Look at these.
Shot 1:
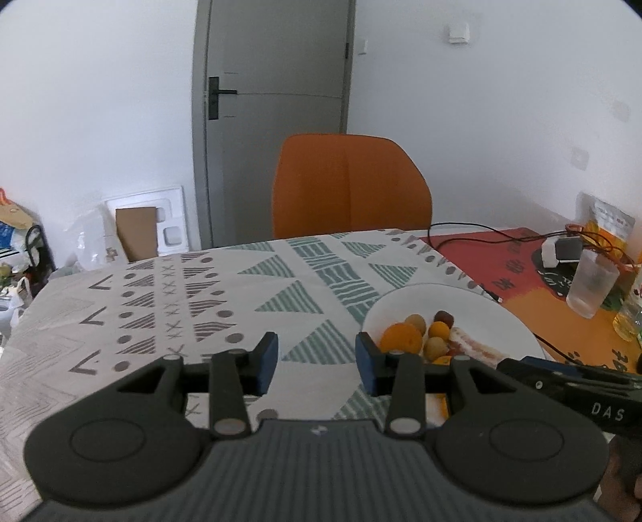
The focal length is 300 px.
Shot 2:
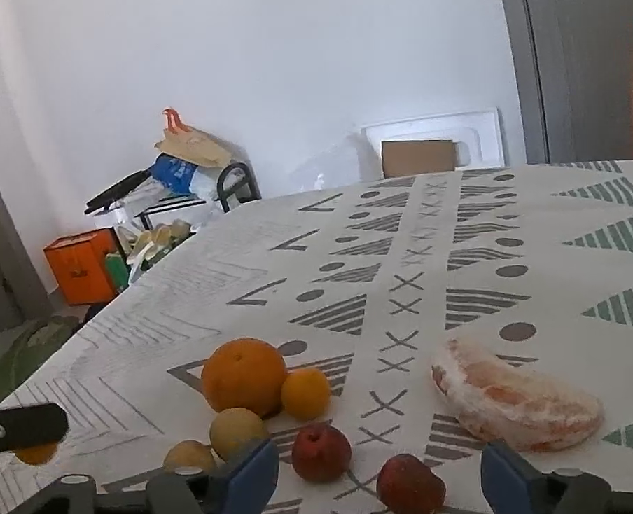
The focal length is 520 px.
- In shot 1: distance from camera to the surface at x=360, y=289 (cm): 39.5
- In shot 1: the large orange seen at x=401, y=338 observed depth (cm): 26.9
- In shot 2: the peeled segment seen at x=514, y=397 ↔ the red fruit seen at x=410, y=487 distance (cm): 5.7
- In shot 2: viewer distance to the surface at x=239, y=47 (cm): 177.9
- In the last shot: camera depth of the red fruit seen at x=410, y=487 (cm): 16.9
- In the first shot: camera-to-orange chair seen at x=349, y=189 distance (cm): 80.5
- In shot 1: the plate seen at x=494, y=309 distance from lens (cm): 31.9
